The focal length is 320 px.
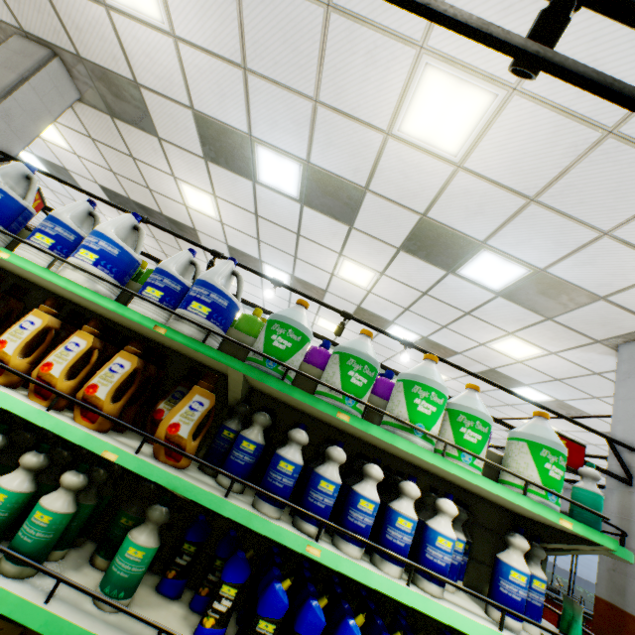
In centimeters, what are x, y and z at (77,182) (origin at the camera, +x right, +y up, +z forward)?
(-624, 353, 827)

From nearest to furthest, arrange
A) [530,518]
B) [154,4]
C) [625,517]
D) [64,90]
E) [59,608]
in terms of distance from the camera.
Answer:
[59,608] < [530,518] < [154,4] < [625,517] < [64,90]

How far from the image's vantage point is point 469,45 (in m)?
2.60

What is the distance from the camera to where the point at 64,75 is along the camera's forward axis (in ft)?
15.8

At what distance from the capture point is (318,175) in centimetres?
454

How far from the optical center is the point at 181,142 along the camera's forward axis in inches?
203

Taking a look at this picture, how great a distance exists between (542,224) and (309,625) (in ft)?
14.2

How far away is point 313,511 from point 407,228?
415 cm

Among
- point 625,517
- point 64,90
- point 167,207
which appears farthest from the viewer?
point 167,207

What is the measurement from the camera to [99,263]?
70.6 inches

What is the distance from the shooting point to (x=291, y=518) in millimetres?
1651

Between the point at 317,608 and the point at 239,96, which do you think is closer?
the point at 317,608

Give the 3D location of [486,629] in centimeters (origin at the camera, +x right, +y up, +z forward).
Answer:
(75, -138, 141)

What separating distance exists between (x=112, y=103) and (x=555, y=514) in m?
7.13

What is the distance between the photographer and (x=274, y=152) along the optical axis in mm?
4512

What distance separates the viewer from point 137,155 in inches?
237

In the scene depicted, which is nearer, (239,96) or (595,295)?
(239,96)

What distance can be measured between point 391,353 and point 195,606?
8527mm

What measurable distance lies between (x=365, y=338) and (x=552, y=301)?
427 centimetres

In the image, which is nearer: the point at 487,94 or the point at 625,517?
the point at 487,94

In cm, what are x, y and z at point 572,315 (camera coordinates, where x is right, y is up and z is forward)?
(391, 4, 486)

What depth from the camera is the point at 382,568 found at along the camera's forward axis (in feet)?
4.89

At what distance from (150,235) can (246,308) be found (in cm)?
394
